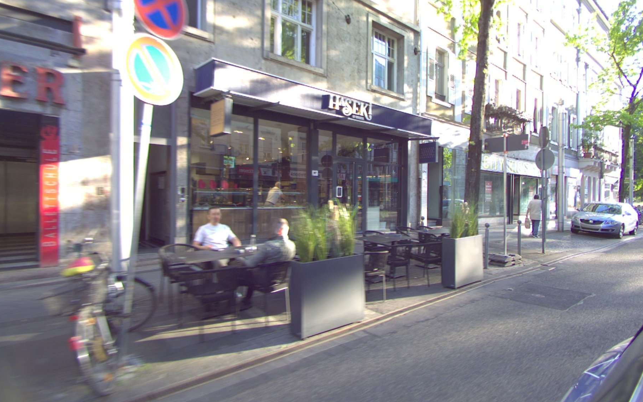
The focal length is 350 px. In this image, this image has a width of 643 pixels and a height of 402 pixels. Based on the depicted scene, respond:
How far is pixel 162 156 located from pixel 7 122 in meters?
3.06

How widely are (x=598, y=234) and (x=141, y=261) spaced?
17574mm

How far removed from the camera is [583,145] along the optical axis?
92.7 feet

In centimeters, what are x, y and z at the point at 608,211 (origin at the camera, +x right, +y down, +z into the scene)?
(1245, 44, 1564)

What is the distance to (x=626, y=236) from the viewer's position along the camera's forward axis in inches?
603

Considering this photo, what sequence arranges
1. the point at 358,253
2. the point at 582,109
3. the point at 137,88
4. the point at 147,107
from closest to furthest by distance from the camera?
the point at 137,88
the point at 147,107
the point at 358,253
the point at 582,109

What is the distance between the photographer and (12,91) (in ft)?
19.4

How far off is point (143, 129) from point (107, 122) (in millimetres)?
716

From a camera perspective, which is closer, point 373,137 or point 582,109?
point 373,137

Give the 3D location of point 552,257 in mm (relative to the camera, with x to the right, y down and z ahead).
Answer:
(5966, 1397, 9294)

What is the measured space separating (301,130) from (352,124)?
1.69 m

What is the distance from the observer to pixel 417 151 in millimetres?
13883

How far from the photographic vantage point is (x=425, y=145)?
42.3 ft

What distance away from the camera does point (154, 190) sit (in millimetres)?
9410

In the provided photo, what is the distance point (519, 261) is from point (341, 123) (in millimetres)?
6263

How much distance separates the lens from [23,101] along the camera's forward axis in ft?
19.9

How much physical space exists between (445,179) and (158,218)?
12876mm

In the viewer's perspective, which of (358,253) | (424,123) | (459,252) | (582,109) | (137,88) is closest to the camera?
(137,88)

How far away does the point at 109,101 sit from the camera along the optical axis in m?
7.00

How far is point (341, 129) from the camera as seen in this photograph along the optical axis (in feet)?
37.7

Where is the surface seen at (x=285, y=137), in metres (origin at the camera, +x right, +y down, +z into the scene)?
(-1.33, -2.27, 13.12)

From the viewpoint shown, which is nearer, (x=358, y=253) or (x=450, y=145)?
(x=358, y=253)

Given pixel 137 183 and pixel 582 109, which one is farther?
pixel 582 109
